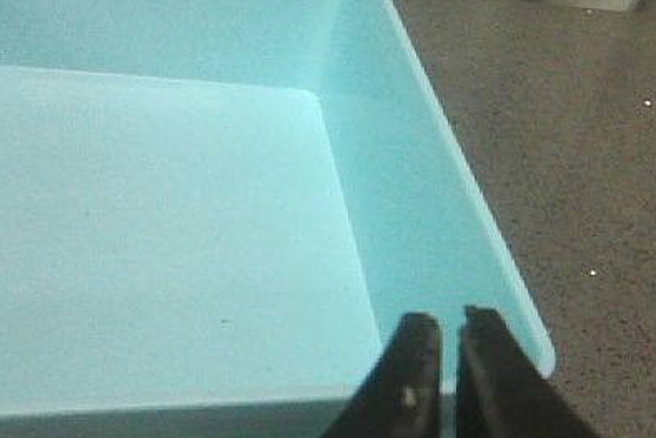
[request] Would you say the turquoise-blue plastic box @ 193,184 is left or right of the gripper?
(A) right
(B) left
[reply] B
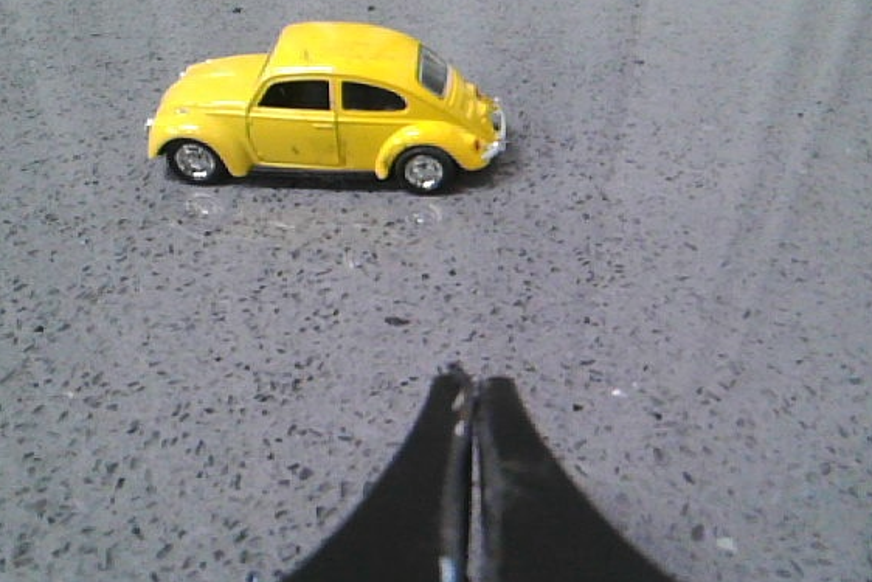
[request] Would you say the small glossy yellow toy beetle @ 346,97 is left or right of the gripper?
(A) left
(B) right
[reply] A
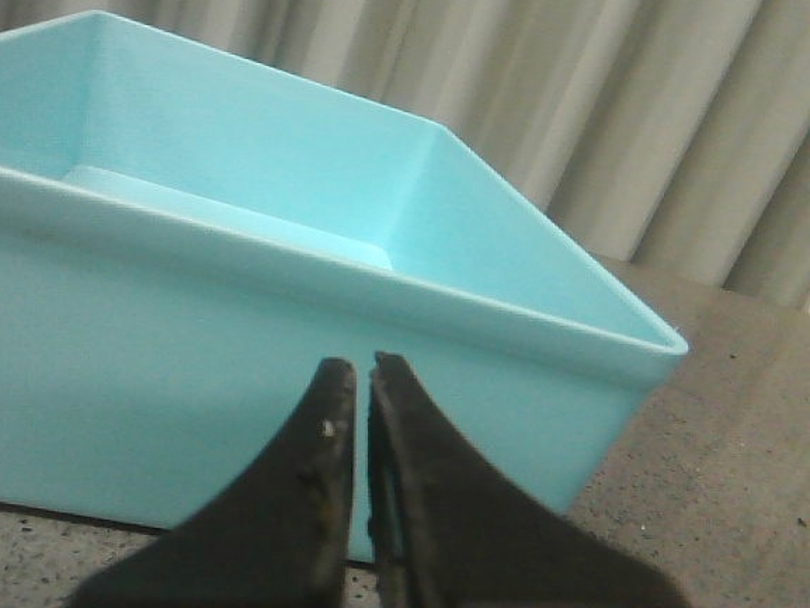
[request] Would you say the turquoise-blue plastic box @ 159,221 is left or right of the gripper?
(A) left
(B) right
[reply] A
